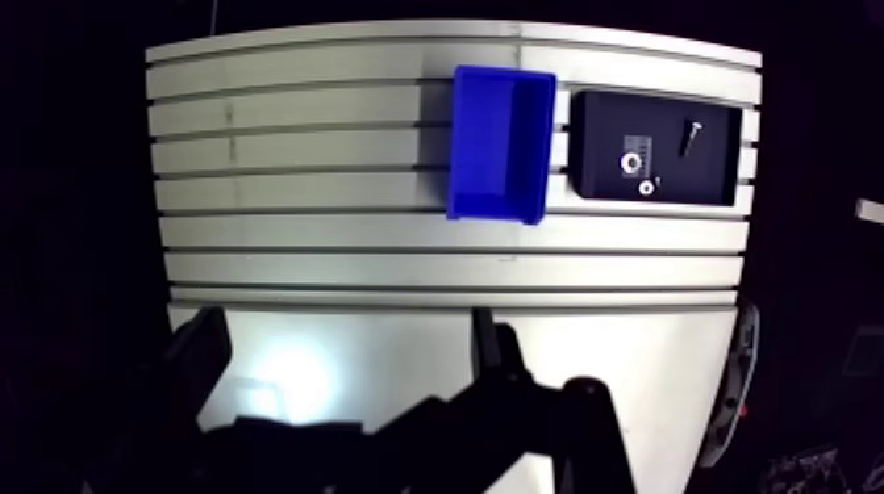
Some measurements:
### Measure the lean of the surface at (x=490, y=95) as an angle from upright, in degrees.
88

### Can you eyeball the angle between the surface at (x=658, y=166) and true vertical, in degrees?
89

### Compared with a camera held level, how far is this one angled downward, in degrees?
75

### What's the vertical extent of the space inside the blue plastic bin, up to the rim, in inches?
3

